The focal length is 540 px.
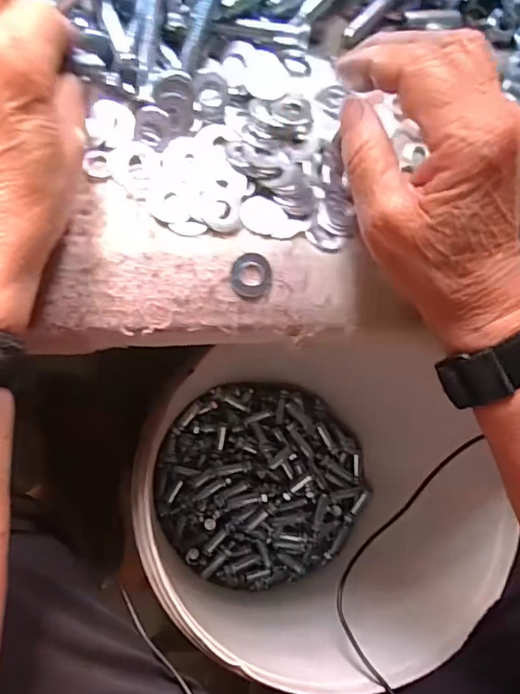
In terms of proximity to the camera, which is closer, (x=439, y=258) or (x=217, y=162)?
(x=439, y=258)

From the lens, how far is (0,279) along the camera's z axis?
8.22 inches

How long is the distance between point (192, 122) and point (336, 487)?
0.511 meters

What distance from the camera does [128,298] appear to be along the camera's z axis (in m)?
0.266

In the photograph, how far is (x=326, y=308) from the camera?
0.932 feet

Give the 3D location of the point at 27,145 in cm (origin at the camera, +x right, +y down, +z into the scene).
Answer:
(-8.9, -7.5, 21.3)

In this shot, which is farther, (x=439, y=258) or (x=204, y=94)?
(x=204, y=94)

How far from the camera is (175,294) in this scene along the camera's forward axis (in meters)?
0.270

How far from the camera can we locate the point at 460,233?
8.59 inches

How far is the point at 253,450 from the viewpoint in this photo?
0.662 metres

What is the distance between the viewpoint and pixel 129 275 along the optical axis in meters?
0.265

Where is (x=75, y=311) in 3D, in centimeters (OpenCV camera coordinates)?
(-8.9, -1.6, 25.9)

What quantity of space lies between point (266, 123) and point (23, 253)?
0.148 metres

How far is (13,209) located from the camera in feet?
0.694

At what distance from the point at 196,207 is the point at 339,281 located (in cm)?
8.1

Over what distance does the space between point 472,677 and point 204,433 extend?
15.32 inches

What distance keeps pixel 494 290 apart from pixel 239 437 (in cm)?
47.2

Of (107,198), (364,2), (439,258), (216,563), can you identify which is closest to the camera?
(439,258)

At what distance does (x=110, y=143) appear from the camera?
11.17 inches

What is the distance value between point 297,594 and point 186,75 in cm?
58.1

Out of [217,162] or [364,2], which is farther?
[364,2]

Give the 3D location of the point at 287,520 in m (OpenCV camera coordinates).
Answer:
(0.034, 0.215, 0.645)

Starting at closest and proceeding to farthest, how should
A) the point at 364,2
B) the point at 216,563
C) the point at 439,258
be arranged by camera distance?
the point at 439,258 < the point at 364,2 < the point at 216,563
